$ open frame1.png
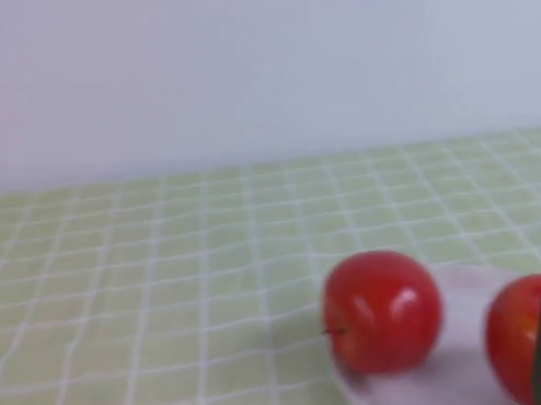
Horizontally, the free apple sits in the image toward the right.
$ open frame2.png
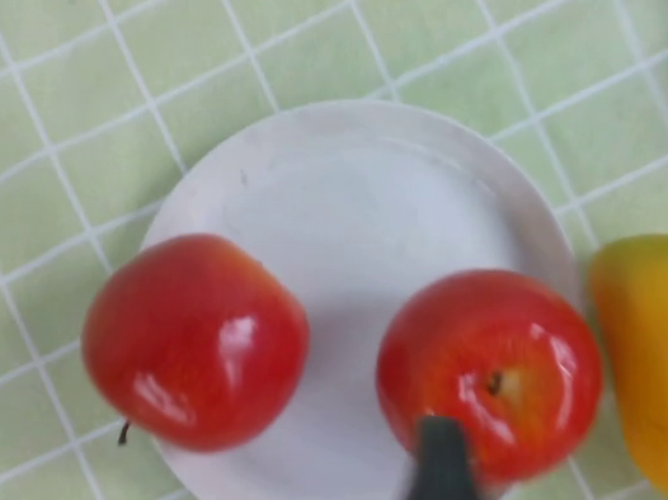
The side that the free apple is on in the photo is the left.
